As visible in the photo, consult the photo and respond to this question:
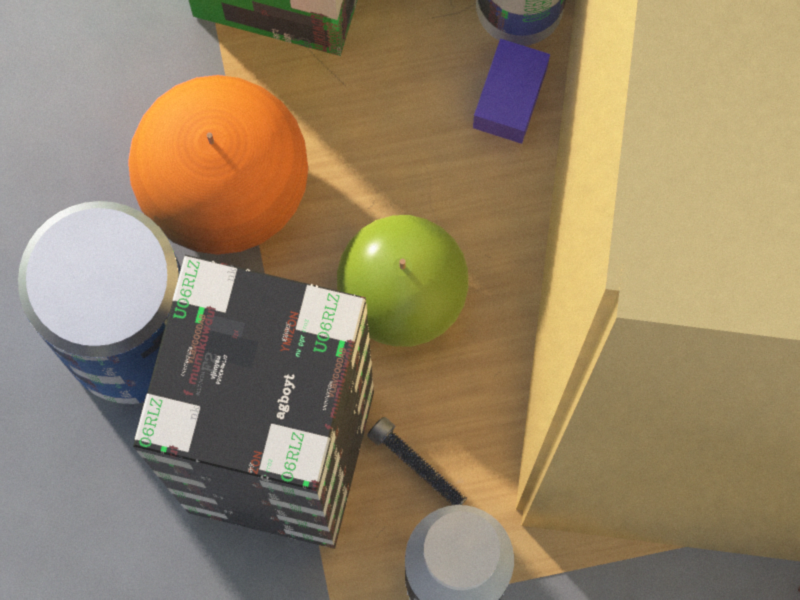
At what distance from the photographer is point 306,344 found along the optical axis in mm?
796

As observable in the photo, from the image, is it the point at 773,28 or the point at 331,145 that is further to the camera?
the point at 331,145

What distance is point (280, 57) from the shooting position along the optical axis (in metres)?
1.037

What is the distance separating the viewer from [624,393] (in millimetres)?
638

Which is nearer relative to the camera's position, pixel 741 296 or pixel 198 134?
pixel 741 296

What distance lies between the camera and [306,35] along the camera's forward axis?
102.0cm

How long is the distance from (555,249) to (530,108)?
127 mm

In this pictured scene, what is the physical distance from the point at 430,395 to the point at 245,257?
0.357 feet

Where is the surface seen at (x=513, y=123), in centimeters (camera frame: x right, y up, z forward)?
(5.3, 8.2, 100.8)

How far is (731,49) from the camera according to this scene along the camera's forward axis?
0.555 m

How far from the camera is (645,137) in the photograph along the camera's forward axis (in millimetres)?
550

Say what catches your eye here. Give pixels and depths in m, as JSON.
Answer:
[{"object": "bottle", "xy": [458, 556], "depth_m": 0.851}, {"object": "can", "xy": [101, 295], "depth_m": 0.888}]

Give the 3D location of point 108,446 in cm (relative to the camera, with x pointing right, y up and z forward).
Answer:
(-13.4, -6.7, 99.8)

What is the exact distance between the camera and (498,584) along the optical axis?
2.889ft

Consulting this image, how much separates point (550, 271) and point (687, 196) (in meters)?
0.381

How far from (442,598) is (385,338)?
0.143 m

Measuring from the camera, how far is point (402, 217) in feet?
3.204

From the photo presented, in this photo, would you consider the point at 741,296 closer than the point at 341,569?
Yes
